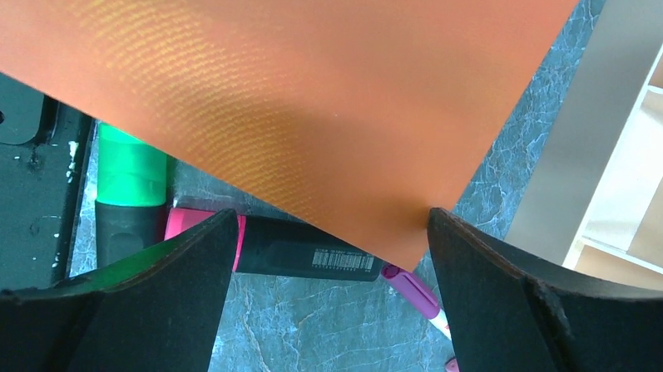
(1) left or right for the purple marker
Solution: Right
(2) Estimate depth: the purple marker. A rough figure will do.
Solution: 200 millimeters
